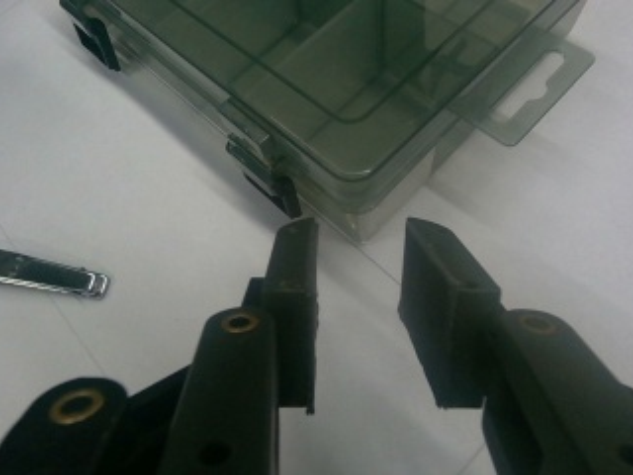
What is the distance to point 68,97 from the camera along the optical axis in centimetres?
20.3

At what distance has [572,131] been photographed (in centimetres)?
15.8

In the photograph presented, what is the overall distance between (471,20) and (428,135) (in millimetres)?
39

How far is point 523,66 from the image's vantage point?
0.127 meters

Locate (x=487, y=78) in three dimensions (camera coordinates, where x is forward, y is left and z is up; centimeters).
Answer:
(12.1, -4.9, 4.5)

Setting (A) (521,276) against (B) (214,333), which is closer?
(B) (214,333)

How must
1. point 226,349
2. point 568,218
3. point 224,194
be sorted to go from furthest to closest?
point 224,194 → point 568,218 → point 226,349

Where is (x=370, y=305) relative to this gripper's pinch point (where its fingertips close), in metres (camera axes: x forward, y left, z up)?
(0.033, -0.008, -0.017)

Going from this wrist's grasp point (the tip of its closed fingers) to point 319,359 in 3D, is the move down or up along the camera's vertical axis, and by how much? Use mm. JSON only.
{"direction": "down", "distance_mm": 34}

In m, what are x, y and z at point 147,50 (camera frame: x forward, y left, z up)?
(0.161, 0.063, 0.070)

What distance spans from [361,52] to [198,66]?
0.059m

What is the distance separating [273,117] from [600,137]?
122 millimetres

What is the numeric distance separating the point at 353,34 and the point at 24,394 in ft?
0.556

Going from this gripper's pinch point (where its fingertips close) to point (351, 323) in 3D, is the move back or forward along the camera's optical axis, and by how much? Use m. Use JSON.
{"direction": "forward", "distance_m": 0.032}

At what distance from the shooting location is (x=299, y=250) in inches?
3.49

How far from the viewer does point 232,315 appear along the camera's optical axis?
73 millimetres

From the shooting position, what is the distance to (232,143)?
0.141m

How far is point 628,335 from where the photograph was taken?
0.130 metres

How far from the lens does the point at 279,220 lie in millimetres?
162

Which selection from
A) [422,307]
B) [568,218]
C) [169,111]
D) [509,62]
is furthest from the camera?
[169,111]

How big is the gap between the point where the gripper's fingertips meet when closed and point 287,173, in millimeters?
40

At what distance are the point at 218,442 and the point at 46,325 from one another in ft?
0.467

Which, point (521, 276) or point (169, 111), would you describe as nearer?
point (521, 276)

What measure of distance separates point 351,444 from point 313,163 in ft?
0.279

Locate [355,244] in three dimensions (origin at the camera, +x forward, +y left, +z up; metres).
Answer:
(0.154, -0.014, -0.002)

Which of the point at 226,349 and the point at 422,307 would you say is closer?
the point at 226,349

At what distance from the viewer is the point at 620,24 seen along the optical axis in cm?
17.3
